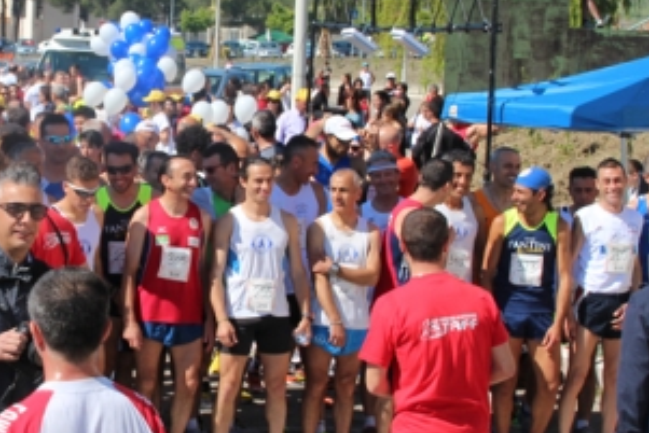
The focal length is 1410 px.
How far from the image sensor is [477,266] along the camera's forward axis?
9.04m

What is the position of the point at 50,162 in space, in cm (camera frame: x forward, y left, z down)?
(846, 166, -33)

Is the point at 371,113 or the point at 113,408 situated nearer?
the point at 113,408

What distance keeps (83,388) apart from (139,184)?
5.36 metres

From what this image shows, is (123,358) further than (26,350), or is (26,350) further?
(123,358)

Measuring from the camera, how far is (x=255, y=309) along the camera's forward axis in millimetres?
8124

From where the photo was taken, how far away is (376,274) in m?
8.36

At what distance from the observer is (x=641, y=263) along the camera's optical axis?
9266mm

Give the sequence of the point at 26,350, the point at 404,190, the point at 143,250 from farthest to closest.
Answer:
the point at 404,190, the point at 143,250, the point at 26,350

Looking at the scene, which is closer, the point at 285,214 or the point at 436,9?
the point at 285,214

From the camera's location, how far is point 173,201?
7963 millimetres

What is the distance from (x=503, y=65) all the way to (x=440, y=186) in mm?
12198

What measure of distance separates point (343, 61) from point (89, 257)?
121 feet

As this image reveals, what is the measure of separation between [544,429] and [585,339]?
0.62 metres

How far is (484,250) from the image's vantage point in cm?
909

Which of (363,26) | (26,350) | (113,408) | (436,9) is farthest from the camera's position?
(436,9)

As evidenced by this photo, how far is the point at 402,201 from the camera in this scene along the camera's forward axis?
30.0 ft

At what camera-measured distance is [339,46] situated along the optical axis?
2694 inches

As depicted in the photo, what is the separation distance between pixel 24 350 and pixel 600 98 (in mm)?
8800

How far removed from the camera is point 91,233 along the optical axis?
310 inches

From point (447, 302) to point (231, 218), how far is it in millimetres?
2791

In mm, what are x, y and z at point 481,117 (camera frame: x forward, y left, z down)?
(14048, -1524, -972)

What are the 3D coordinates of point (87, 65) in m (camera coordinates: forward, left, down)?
(31.87, 5.41, -3.46)
